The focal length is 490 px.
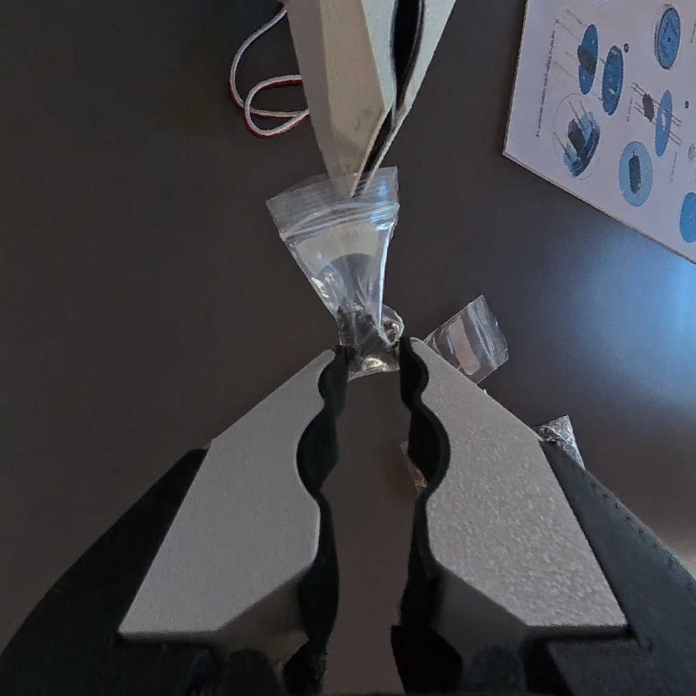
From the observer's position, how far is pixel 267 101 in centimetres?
19.9

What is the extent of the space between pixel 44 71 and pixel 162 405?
0.109 metres

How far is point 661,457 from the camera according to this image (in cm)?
36.0

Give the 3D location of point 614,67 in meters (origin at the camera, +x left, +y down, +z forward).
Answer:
(-0.165, -0.168, 0.308)

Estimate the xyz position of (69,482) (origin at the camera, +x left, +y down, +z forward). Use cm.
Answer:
(9.3, 4.7, 16.8)

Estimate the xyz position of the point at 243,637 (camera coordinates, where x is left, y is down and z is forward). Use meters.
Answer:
(0.014, 0.039, 0.062)

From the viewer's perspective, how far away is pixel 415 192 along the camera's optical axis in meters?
0.237

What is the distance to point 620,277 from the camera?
0.323 m

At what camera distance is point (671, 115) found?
1.125 feet

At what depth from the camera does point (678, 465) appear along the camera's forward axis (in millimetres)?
376

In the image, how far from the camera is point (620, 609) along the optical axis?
0.198ft

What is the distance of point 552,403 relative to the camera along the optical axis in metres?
0.292

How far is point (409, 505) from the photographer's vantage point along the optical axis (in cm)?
23.9
